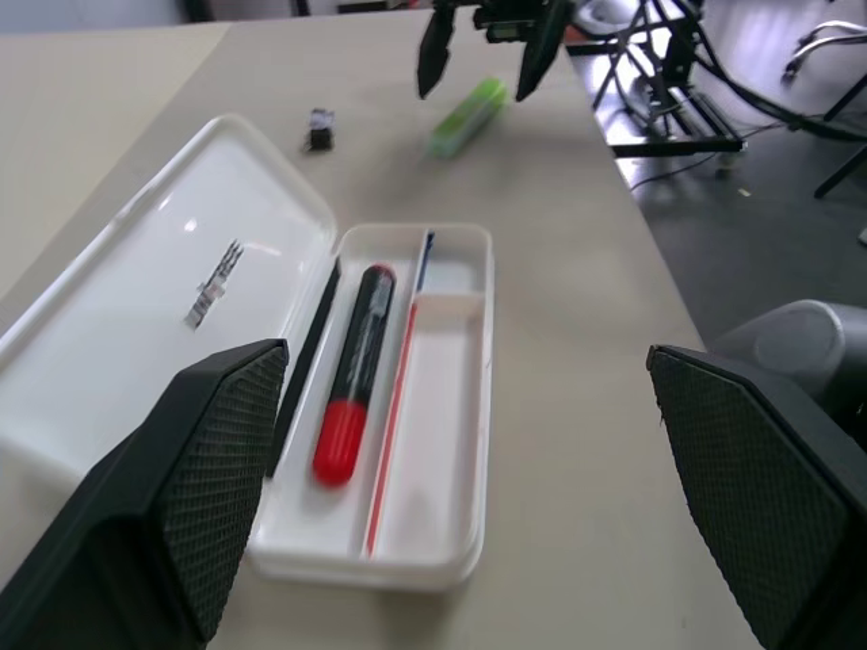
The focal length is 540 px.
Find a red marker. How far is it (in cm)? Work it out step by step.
Location: (350, 394)
Edge pixels: (337, 372), (374, 380)
Size in pixels = √((374 - 337)² + (380 - 372)²) = 38 px
Actual size ≈ 1.7 cm
Distance = focal length · actual size / size in pixels = 540 · 1.7 / 38 = 24.2 cm
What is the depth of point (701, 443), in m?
0.084
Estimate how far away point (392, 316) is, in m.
0.278
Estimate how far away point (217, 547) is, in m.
0.069
